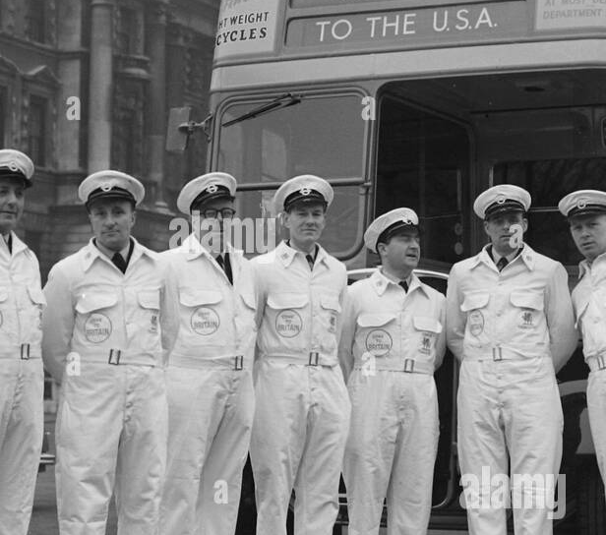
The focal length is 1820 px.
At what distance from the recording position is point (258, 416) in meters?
9.16

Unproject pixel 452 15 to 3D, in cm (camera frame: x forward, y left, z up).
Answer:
(1062, -86, 146)

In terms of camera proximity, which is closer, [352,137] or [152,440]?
[152,440]

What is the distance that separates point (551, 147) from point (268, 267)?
11.0ft

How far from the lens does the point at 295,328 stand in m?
9.16

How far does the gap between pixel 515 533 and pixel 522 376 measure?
836 mm

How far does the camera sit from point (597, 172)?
38.9 ft

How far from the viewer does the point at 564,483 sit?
9.86 m

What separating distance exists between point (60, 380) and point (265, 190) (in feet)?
8.83

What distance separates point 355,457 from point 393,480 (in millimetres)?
246

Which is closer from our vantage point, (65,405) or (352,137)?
(65,405)

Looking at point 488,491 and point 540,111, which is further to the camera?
point 540,111

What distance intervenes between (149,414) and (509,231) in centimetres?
228

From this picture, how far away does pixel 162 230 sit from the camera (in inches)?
2292

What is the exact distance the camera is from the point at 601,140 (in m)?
11.8

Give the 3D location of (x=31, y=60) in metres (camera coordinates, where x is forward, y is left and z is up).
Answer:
(53.91, 8.06, 6.16)

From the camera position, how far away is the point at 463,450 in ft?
31.0

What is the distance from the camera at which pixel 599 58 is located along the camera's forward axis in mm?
10219

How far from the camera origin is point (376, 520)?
9476 mm

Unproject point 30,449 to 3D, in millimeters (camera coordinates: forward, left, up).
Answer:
(8034, 1208, -811)

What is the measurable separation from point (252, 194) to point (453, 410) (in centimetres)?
176
